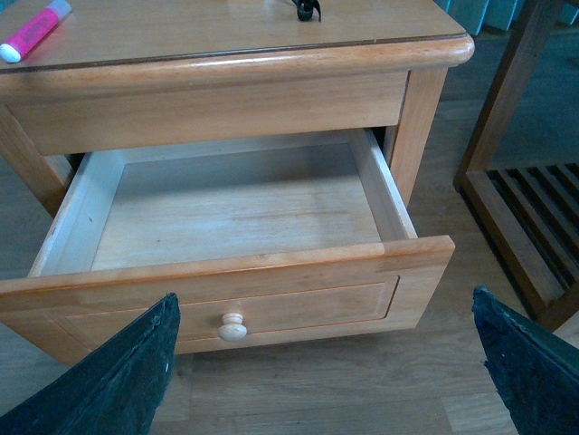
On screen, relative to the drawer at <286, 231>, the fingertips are lower.
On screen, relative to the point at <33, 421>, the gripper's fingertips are higher.
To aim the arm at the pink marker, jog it 24.5 centimetres to the left and 5.1 centimetres up.
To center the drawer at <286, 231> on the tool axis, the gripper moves 1.4 centimetres to the left and 16.3 centimetres down.
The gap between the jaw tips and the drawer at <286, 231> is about 34.5 centimetres.
